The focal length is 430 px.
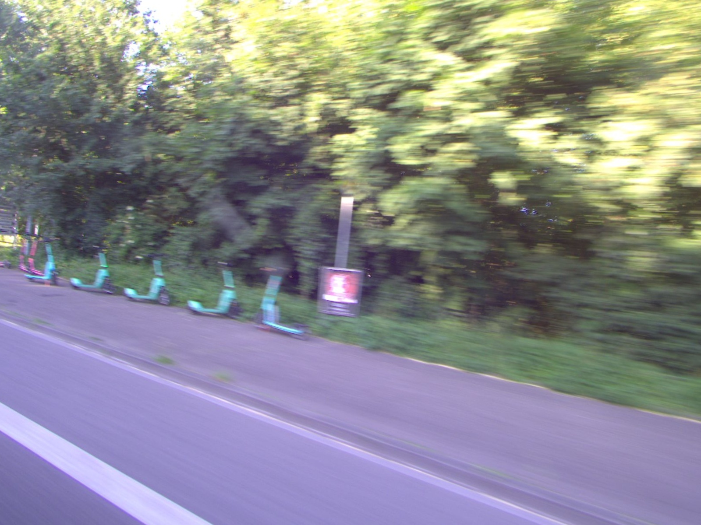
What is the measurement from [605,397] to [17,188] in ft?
50.6

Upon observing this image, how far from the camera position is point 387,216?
9180mm

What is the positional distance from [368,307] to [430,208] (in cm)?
256

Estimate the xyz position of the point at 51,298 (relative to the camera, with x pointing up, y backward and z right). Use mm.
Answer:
(-765, -9297, -6698)

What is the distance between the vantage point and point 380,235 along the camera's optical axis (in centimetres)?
841

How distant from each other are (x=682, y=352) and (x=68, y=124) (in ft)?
49.5

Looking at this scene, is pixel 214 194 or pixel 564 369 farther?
pixel 214 194

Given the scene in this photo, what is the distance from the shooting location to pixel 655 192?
259 inches

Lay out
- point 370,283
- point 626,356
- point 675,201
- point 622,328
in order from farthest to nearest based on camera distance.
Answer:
point 370,283 → point 622,328 → point 626,356 → point 675,201

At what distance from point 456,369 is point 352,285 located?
2557mm

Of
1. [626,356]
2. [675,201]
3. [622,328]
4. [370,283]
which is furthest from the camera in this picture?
[370,283]

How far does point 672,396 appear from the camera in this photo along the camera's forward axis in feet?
19.5

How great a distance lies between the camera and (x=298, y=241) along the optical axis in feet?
33.8

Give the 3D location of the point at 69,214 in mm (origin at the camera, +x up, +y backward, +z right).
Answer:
(1540, -13832, -9305)

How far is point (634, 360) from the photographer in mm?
7052

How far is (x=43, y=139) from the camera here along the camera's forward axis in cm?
1244

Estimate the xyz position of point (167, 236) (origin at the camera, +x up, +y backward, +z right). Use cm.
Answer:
(83, -1401, -607)

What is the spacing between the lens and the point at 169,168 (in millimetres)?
13277

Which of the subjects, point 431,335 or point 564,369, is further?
point 431,335

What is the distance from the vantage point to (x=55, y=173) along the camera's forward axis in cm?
1314

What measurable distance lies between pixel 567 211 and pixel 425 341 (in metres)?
3.04

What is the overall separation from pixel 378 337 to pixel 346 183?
2.95 meters
